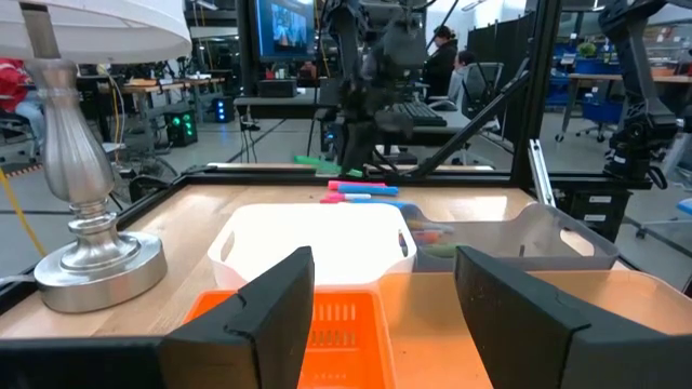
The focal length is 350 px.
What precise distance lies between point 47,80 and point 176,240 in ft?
0.844

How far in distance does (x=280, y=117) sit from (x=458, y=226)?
82.9 cm

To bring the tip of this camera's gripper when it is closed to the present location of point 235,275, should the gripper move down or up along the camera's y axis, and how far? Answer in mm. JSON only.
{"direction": "down", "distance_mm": 49}

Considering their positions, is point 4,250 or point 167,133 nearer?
point 4,250

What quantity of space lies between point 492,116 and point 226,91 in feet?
17.403

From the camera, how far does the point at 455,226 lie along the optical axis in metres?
0.444

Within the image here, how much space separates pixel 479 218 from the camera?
1.956 ft

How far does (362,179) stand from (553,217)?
1.342ft

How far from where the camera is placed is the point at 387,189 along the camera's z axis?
69.0cm

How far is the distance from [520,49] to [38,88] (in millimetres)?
4049

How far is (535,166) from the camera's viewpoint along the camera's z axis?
68.8 cm

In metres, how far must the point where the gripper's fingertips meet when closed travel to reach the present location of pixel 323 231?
0.289

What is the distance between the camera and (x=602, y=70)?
4.104 meters

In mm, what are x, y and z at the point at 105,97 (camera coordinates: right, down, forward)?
(-2842, -1169, 4045)

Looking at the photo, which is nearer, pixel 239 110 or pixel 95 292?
pixel 95 292

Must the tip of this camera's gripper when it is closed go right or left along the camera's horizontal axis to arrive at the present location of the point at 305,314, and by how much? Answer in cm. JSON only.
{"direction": "left", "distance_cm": 2.2}

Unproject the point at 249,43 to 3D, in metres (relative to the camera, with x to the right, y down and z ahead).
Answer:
(-0.303, -0.469, 1.058)

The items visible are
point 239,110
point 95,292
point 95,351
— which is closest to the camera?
point 95,351

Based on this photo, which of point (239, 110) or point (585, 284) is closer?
point (585, 284)

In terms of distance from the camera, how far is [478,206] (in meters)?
0.644

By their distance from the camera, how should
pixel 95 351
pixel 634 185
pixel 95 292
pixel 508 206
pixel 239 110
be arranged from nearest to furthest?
pixel 95 351 < pixel 95 292 < pixel 508 206 < pixel 634 185 < pixel 239 110

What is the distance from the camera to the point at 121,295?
1.230ft

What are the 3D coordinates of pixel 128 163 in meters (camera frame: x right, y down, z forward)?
(-1.617, -0.251, 2.544)

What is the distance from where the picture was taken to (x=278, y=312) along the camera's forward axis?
7.1 centimetres

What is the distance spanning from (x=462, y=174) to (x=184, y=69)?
5.205 metres

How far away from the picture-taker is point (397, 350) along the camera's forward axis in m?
0.317

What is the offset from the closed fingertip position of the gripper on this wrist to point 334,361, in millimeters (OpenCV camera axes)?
(-22, 122, 192)
